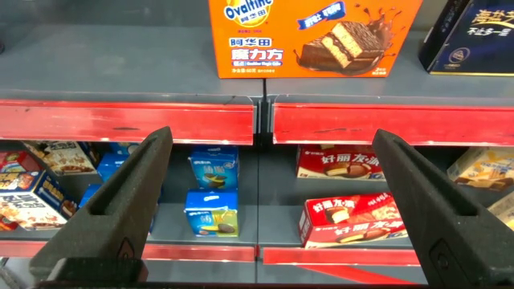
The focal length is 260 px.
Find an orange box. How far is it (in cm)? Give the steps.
Location: (284, 38)
Endpoints: (214, 39), (404, 39)
Size in the image = 404 - 214 = 190 px
True size ≈ 17.0 cm
Depth = focal length × true size / size in the image = 260 × 17.0 / 190 = 23.3 cm
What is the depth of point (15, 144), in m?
0.605
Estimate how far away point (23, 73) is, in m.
0.275
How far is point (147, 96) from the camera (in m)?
0.254
